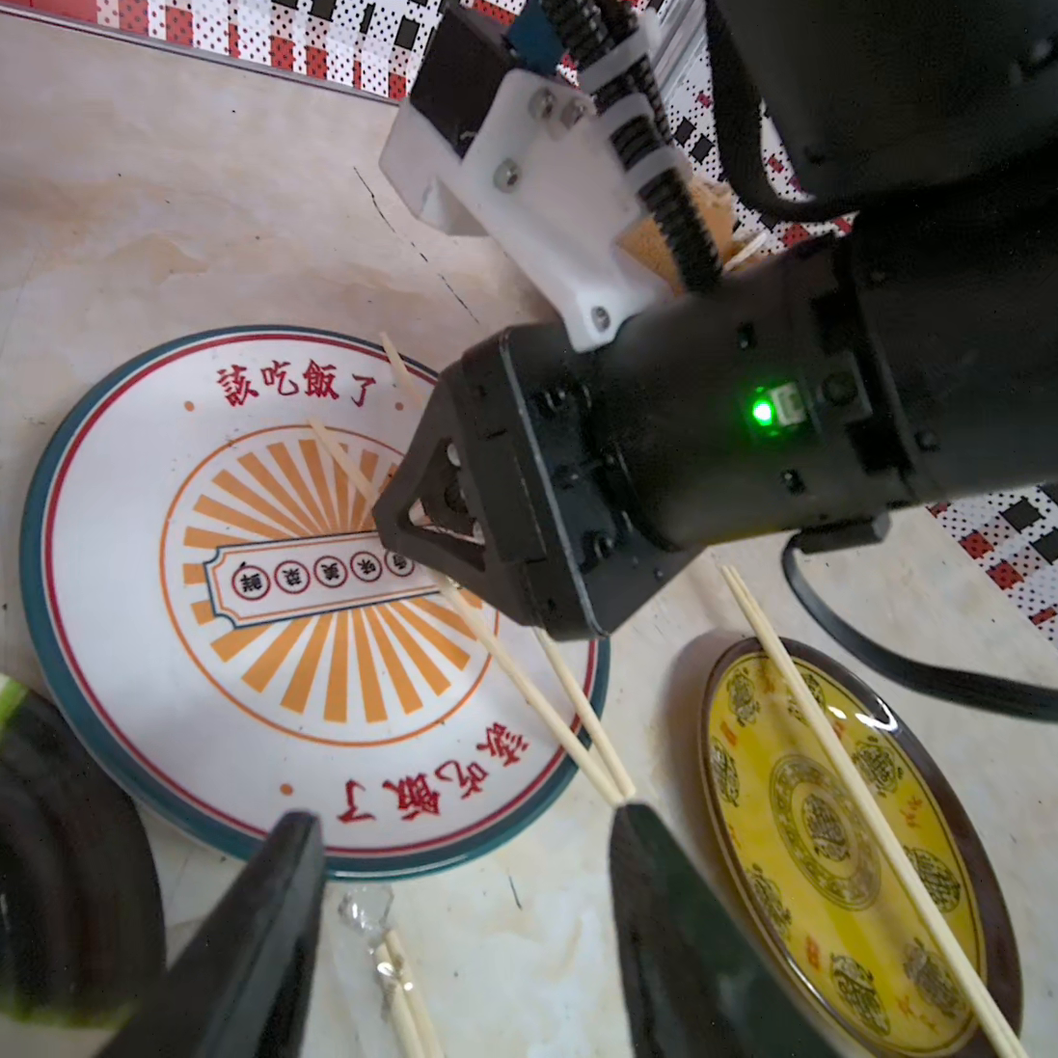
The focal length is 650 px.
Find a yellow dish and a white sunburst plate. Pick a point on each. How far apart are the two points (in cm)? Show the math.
Yellow dish: at (849, 939), depth ≈ 24.2 cm
White sunburst plate: at (263, 669), depth ≈ 20.2 cm
Offset in the image plane ≈ 23.1 cm
Depth offset = 24.2 - 20.2 = 4.0 cm
Total distance = √(offset in the image plane² + depth offset²) = √(23.1² + 4.0²) = 23.4 cm
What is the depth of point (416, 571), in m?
0.25
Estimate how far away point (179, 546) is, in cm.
21.4
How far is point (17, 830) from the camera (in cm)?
15.1
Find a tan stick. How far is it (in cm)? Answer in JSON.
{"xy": [772, 641], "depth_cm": 29.3}
